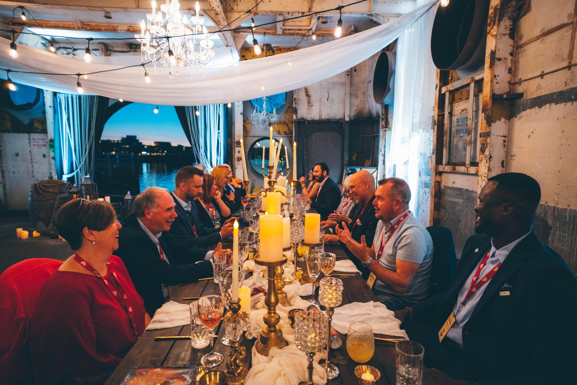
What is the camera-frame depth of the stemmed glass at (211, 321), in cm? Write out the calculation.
Opposite edges: (210, 295), (213, 367)
Physical size across the view ~ 29.7 cm
Apparent size = sqrt((213 - 210)**2 + (367 - 295)**2) = 72 px
Focal length ~ 300 px
Depth = focal length * physical size / apparent size = 300 * 29.7 / 72 = 123.8 cm
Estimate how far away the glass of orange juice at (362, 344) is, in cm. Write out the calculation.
Opposite edges: (360, 321), (360, 362)
Physical size across the view ~ 16.6 cm
Apparent size = 362 - 321 = 41 px
Depth = focal length * physical size / apparent size = 300 * 16.6 / 41 = 121.5 cm
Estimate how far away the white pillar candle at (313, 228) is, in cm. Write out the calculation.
Opposite edges: (312, 213), (312, 243)
Physical size across the view ~ 18.7 cm
Apparent size = 243 - 213 = 30 px
Depth = focal length * physical size / apparent size = 300 * 18.7 / 30 = 187.0 cm
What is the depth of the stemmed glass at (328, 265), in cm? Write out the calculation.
Opposite edges: (326, 252), (326, 276)
Physical size across the view ~ 13.7 cm
Apparent size = 276 - 252 = 24 px
Depth = focal length * physical size / apparent size = 300 * 13.7 / 24 = 171.2 cm
